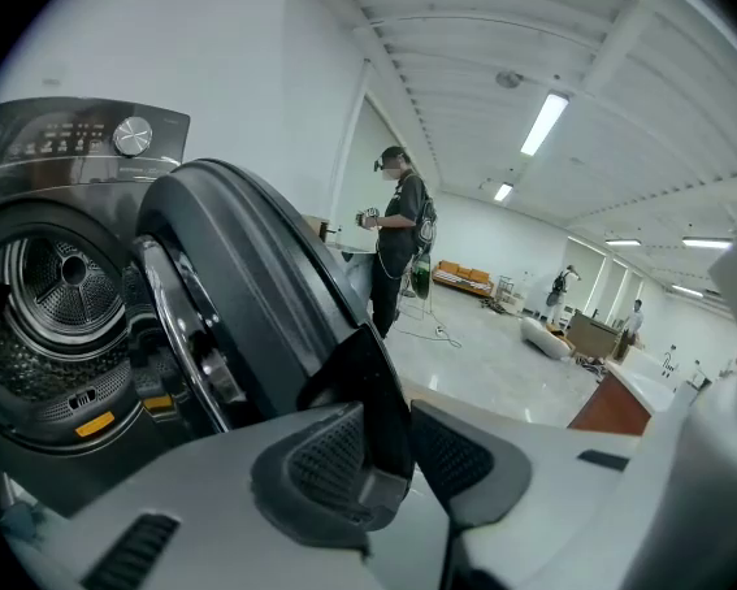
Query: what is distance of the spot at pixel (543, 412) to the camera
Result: 111.8 centimeters
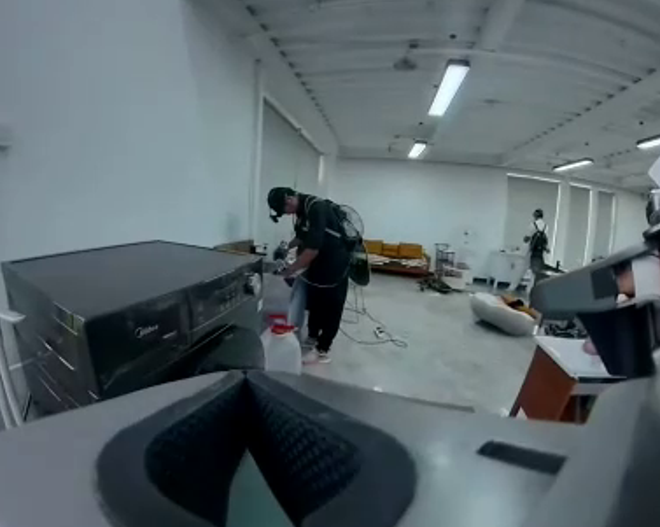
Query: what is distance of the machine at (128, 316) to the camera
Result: 32.0 centimeters
